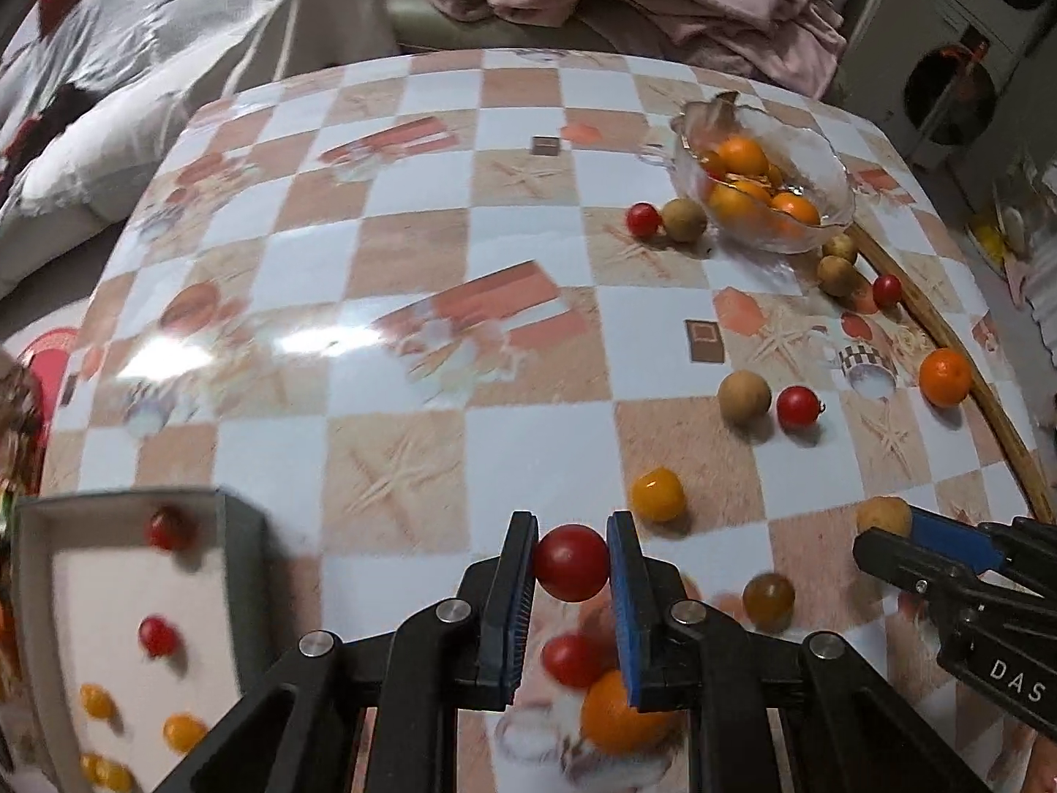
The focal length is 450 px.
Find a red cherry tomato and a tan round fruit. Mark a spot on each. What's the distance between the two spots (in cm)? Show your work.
Red cherry tomato: at (570, 561), depth ≈ 10.4 cm
Tan round fruit: at (745, 396), depth ≈ 19.1 cm
Difference in the image plane ≈ 8.8 cm
Depth difference = 19.1 - 10.4 = 8.7 cm
Straight-line distance = sqrt(difference in the image plane^2 + depth difference^2) = sqrt(8.8^2 + 8.7^2) = 12.4 cm
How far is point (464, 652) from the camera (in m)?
0.068
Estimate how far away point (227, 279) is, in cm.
20.8
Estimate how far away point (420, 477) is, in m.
0.182
